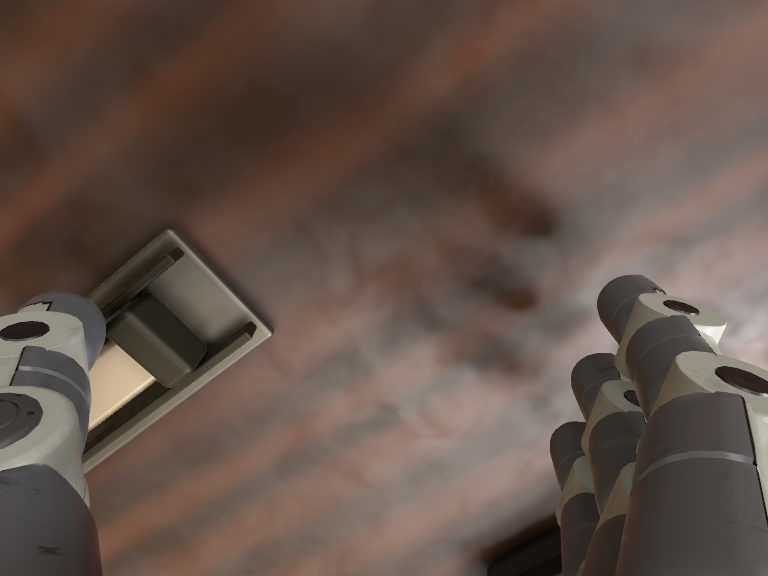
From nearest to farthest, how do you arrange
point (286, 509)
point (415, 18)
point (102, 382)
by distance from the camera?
point (415, 18) < point (102, 382) < point (286, 509)

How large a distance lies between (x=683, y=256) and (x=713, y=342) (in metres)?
0.082

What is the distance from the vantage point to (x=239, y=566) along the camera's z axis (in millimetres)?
236

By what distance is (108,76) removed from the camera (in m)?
0.148

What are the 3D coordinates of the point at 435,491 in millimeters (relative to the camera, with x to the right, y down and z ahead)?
(25, 99, 221)

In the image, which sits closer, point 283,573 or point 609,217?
point 609,217

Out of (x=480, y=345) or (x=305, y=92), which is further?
(x=480, y=345)

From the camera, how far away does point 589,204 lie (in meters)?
0.170

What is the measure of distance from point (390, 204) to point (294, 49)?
2.35 inches

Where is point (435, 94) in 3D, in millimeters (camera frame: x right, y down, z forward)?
(17, -66, 154)

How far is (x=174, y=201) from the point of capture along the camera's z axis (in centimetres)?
16.4

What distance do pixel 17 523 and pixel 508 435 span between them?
18.4 cm

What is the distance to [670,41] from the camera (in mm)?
150

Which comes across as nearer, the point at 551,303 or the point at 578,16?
the point at 578,16

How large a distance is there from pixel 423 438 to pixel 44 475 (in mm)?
155

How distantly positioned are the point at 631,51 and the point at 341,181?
10.7 cm

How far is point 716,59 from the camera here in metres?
0.153

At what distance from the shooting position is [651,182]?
16.8 centimetres

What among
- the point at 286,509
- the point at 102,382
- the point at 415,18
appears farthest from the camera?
the point at 286,509

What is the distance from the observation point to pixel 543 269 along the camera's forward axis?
0.179 m

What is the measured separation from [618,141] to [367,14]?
0.097 metres

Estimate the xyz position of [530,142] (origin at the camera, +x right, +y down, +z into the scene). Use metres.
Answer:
(0.052, -0.052, 0.161)

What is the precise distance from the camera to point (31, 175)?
0.159m
